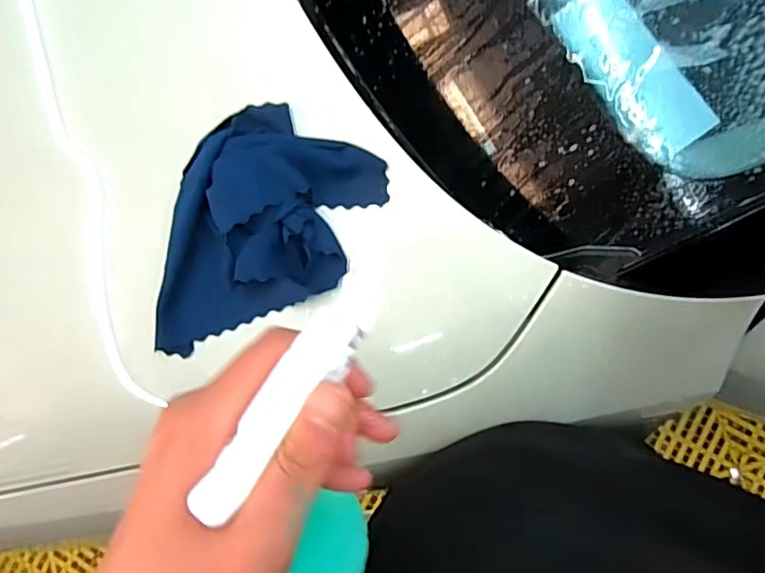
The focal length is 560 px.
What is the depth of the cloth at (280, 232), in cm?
45.1
